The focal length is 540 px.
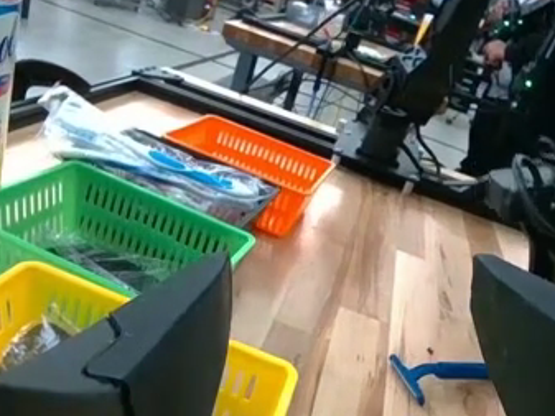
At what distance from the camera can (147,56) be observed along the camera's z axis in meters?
3.214

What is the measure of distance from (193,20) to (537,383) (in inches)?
173.20

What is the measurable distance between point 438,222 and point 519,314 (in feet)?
2.087

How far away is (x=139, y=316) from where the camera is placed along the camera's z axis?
0.078 metres

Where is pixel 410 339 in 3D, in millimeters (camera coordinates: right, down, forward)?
(107, 105, 423)

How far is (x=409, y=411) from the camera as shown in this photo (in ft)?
1.136

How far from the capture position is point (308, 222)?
0.578m

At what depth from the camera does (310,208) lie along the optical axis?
0.612 meters

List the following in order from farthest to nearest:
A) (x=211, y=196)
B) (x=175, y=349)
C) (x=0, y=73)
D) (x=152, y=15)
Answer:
1. (x=152, y=15)
2. (x=211, y=196)
3. (x=0, y=73)
4. (x=175, y=349)

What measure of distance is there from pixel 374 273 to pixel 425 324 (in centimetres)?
7.8

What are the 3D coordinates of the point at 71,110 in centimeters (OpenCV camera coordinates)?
(-16.0, -7.6, 42.5)

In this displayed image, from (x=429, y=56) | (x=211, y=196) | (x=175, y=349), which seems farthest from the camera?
(x=429, y=56)

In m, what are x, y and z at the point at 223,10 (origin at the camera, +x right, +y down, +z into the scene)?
(-0.400, -1.475, 3.966)

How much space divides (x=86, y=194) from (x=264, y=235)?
174mm

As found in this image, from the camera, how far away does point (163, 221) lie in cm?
39.7

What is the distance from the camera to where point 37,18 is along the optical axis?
10.876 ft

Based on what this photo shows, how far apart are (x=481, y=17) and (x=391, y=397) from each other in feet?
1.595

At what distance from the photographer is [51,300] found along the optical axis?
0.286m

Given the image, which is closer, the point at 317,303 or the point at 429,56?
the point at 317,303

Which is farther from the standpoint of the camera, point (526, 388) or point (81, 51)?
point (81, 51)

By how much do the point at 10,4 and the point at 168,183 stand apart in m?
0.160

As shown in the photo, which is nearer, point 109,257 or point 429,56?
point 109,257

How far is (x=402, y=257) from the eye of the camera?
56.6cm
